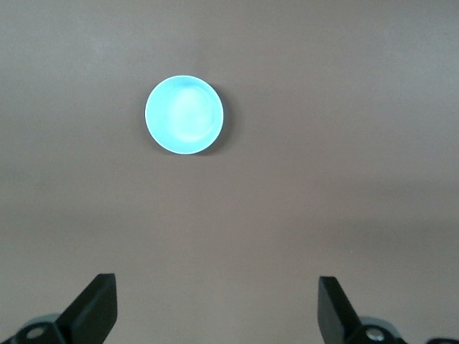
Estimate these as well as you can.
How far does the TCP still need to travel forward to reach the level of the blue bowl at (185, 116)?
16.3 in.
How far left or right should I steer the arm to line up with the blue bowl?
Left by 3.1 in.
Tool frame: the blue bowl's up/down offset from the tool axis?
Up by 3.3 in.
